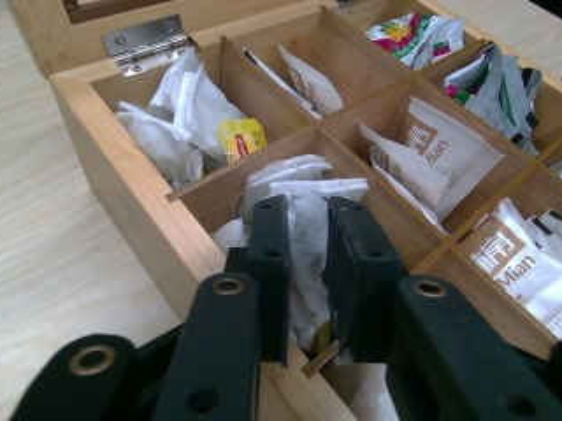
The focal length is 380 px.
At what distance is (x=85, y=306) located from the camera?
6.96 inches

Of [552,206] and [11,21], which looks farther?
[11,21]

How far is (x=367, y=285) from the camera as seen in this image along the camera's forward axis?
0.077 meters

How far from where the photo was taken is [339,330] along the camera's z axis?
88mm

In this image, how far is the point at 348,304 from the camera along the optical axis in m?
0.082

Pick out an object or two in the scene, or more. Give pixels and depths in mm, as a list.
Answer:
- white tea bag (302, 176): 156 mm

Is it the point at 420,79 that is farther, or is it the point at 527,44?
the point at 527,44

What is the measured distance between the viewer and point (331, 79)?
23.1cm

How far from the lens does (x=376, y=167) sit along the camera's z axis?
17.4 cm

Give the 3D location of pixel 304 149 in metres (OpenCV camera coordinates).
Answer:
(0.010, -0.026, 0.163)

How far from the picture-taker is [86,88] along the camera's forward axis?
0.500 ft

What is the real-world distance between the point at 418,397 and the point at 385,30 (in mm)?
235

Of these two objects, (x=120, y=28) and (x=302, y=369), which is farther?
(x=120, y=28)

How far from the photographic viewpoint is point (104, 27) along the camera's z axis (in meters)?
0.160

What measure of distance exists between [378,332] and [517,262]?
0.113 metres

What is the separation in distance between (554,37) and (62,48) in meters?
0.472

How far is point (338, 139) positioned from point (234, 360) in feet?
0.448

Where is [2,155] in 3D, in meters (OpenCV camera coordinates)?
(-0.161, -0.032, 0.217)
